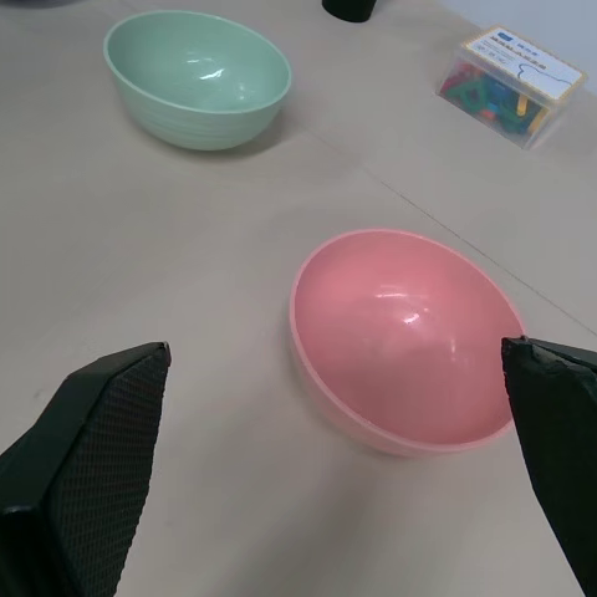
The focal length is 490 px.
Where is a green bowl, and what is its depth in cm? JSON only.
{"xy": [203, 81], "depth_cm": 40.3}
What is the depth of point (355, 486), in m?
0.26
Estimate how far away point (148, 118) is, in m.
0.33
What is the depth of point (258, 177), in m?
0.38
